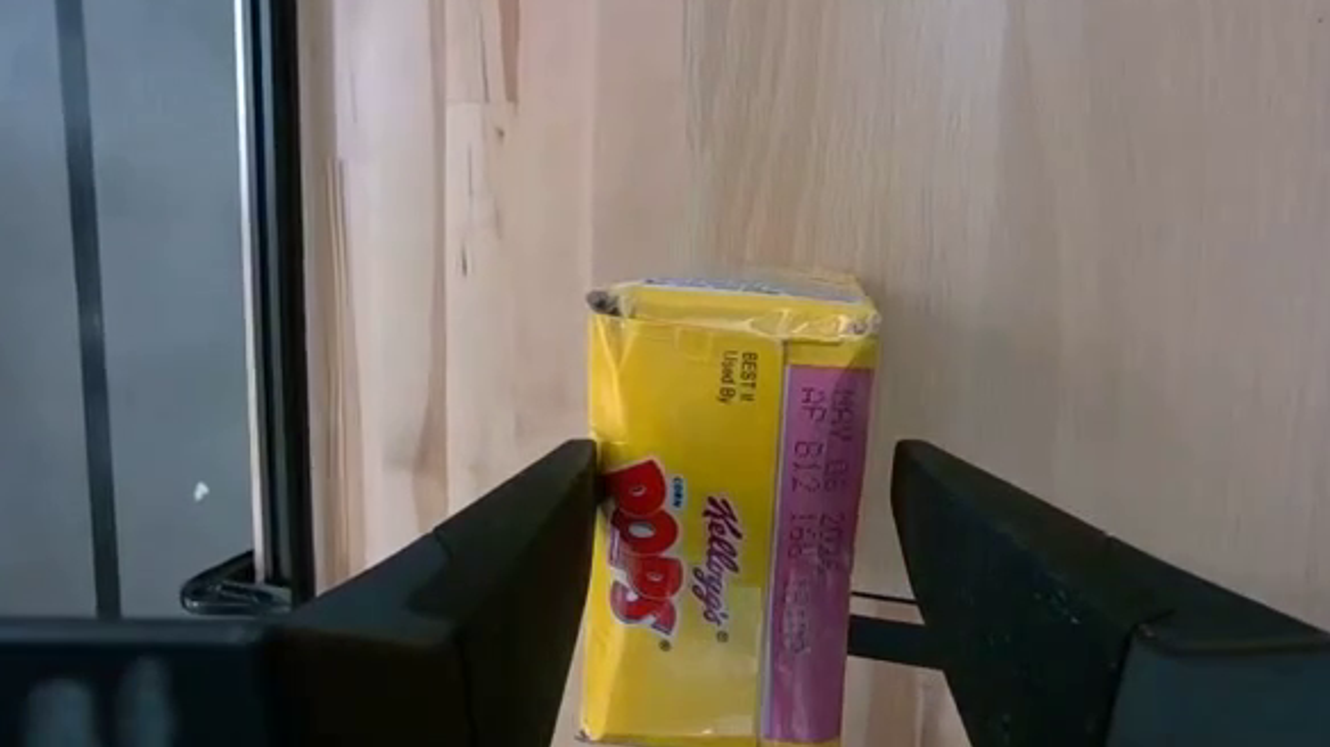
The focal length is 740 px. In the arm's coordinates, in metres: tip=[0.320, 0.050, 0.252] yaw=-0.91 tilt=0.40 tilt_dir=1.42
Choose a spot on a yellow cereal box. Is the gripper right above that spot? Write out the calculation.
Yellow cereal box: at (707, 547)
Spot straight below the gripper: (756, 476)
Offset right in the image ≈ -0.007 m
Offset up in the image ≈ -0.010 m
Image right, in the arm's axes = (cos(yaw), sin(yaw)) = (cos(-0.91), sin(-0.91)) = (0.614, -0.790)
Image up, in the arm's axes = (-sin(yaw), cos(yaw)) = (0.790, 0.614)
Move = offset right × image right + offset up × image up = -0.007 × (0.614, -0.790) + (-0.010) × (0.790, 0.614) = (-0.012, -0.001) m
Target = tip + move = (0.320, 0.050) + (-0.012, -0.001) = (0.308, 0.049) m
Distance to move = √((-0.012)² + (-0.001)²) = 0.012 m
Lined up (within 0.02 m)? 0.012 < 0.02, so yes
